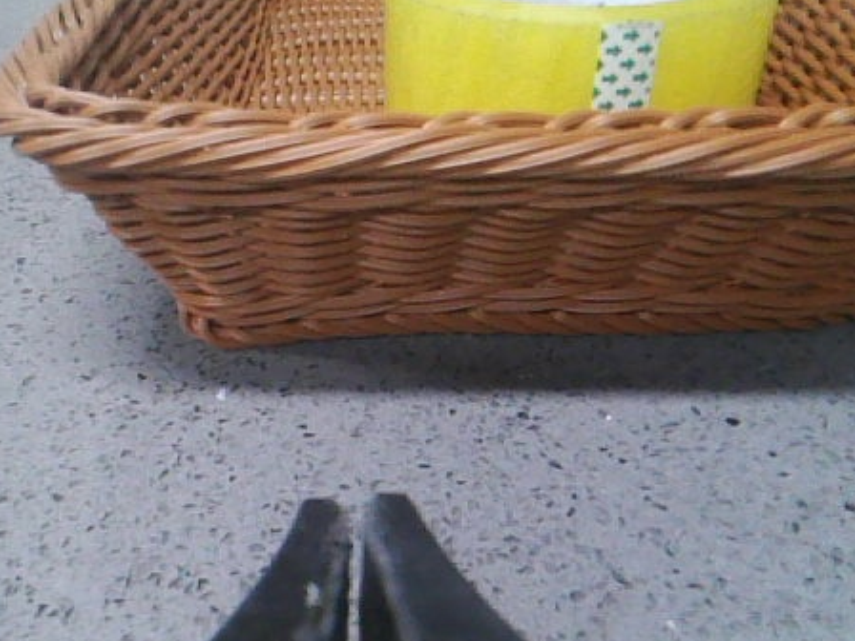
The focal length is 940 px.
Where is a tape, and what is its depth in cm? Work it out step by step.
Location: (533, 21)
Edges: (387, 24), (774, 17)
Span in the image = sqrt((774 - 387)^2 + (24 - 17)^2) = 387 px
True span ≈ 10.4 cm
Distance from the camera = focal length * true span / span in the image = 940 * 10.4 / 387 = 25.3 cm
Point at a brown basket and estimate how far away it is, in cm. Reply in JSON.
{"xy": [626, 237], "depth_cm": 19.6}
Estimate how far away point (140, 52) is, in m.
0.268
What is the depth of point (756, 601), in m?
0.169
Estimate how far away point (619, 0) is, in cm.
30.3
